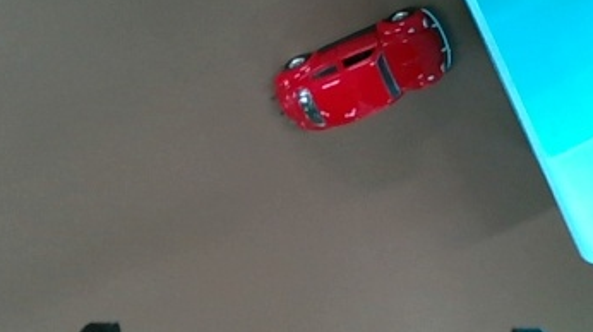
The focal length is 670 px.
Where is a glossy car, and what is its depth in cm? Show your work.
Position in the image: (348, 81)
Edge pixels: (281, 108), (444, 36)
Span in pixels = sqrt((444 - 281)**2 + (108 - 36)**2) = 178 px
Actual span ~ 10.0 cm
Distance = focal length * actual span / span in pixels = 670 * 10.0 / 178 = 37.6 cm
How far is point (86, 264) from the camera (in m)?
0.42
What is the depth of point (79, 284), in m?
0.42
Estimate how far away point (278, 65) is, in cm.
38.1
